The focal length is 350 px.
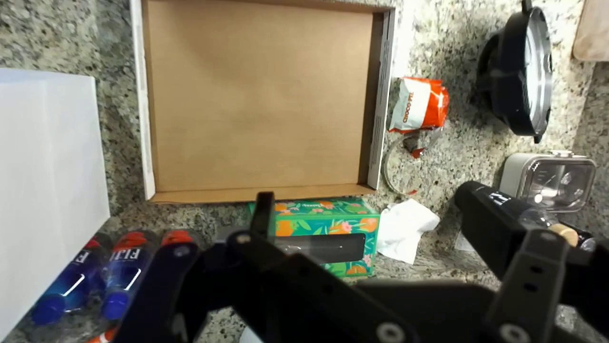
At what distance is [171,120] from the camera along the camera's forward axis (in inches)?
22.24

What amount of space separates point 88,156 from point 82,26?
18.9 centimetres

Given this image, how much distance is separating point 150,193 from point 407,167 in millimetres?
476

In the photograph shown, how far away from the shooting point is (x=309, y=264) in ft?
0.311

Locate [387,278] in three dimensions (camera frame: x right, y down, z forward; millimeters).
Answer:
(147, 193, 634)

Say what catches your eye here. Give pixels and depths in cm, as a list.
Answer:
- green tissue box [329,219]: 58.6 cm
- red-and-white snack packet [414,105]: 61.6 cm
- white paper bag [52,157]: 39.3 cm

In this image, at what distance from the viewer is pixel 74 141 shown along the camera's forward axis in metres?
0.447

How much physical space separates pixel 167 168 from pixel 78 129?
0.497ft

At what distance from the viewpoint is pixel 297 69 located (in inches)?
23.24

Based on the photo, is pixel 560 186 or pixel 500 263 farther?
pixel 560 186

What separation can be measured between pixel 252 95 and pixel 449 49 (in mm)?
377

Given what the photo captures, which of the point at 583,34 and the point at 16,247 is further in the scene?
the point at 583,34

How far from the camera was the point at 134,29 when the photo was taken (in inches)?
19.33

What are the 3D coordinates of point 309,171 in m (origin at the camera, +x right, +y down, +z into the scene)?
(0.004, -0.001, 0.643)

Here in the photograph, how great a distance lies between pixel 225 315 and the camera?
1.841 ft

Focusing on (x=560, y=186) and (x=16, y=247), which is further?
(x=560, y=186)

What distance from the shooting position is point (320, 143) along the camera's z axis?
63.5 centimetres

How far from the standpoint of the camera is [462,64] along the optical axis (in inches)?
26.19
